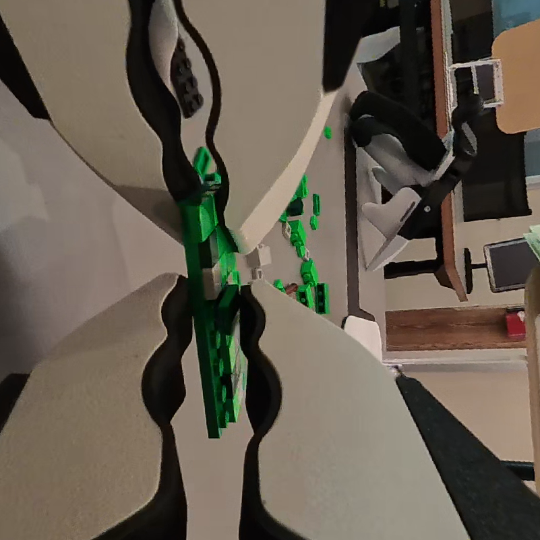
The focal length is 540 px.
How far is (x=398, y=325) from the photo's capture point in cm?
259.1

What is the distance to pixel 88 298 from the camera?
0.180 metres

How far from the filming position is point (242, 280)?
0.977 ft

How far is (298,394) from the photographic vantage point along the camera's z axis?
9.0 cm

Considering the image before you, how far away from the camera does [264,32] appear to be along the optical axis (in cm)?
10.6

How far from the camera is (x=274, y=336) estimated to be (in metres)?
0.104
